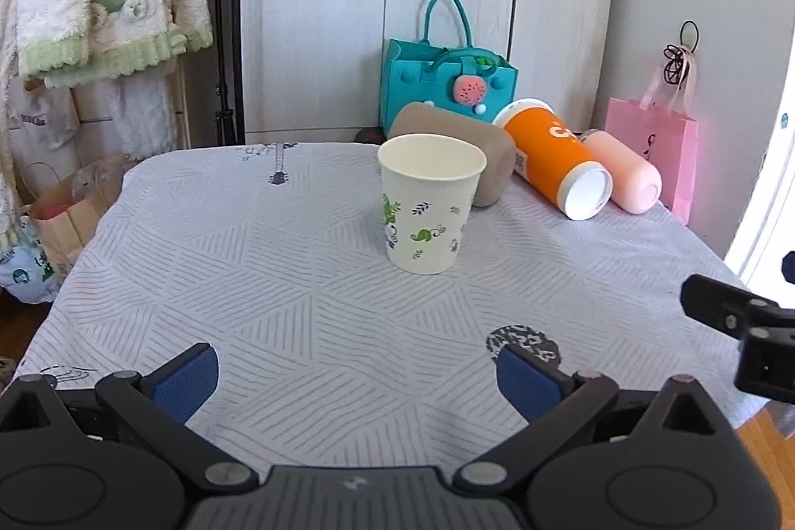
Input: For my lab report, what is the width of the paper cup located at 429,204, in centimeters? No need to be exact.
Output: 6 centimeters, roughly.
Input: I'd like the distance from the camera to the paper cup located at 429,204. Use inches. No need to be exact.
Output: 10 inches.
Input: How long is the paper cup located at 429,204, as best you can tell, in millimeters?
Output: I'd guess 97 millimeters.
